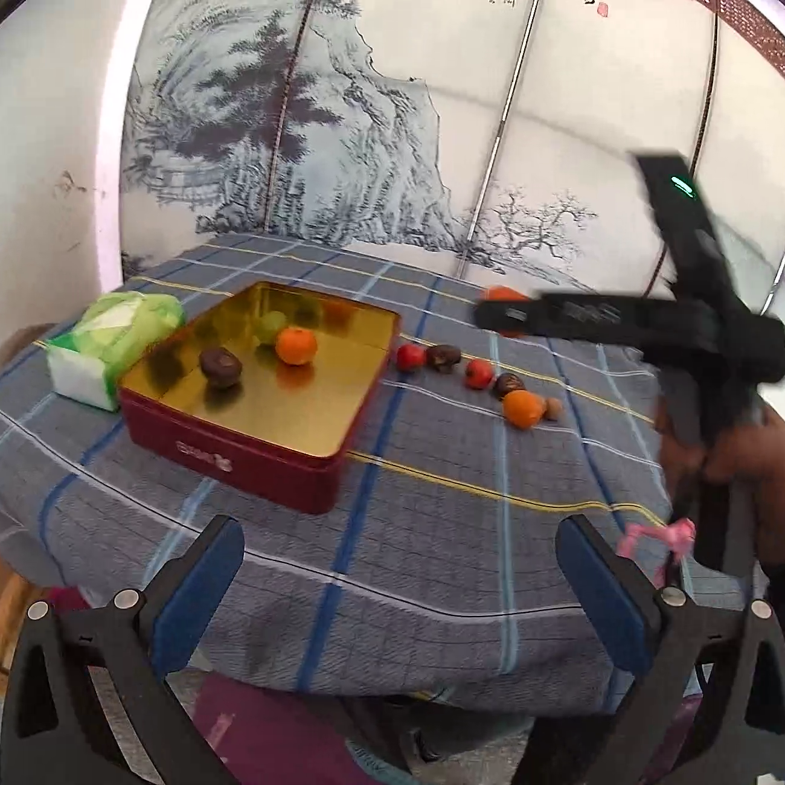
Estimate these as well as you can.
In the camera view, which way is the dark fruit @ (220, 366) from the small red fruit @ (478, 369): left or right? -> Left
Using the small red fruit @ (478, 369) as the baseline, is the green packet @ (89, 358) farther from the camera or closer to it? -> Closer
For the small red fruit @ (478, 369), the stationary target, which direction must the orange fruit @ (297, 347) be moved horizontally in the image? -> Right
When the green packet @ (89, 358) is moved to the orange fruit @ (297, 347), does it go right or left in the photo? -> Right
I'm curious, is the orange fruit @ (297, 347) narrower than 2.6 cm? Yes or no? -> No
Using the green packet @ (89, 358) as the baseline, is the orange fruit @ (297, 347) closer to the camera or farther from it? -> Farther
